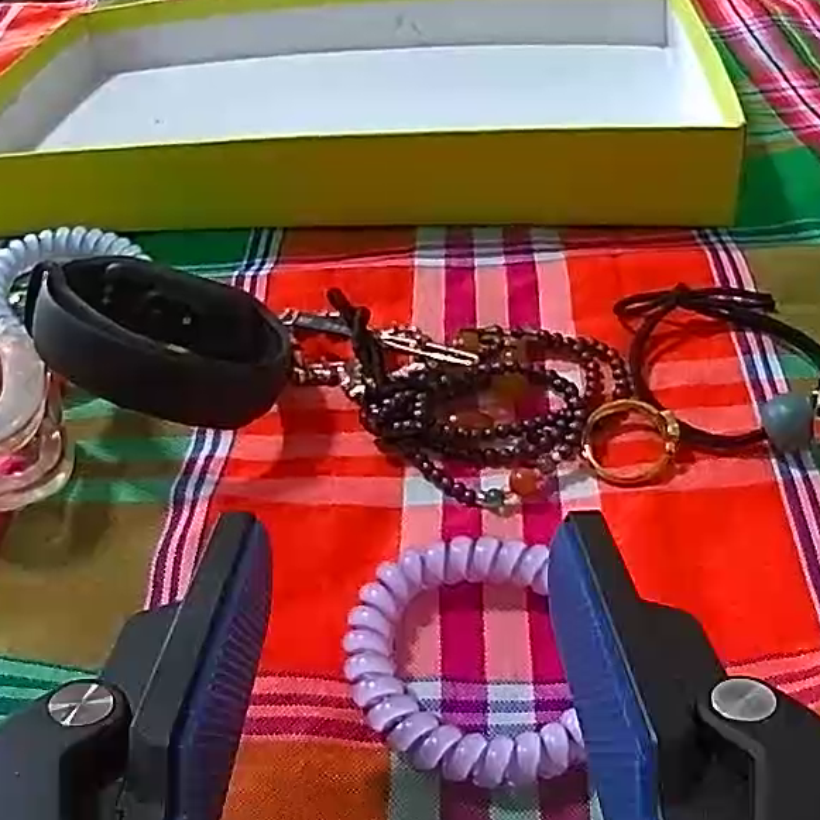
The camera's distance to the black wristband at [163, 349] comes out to 17.7 cm.
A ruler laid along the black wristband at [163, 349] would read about 6.0 cm.
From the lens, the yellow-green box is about 33.0 cm away.
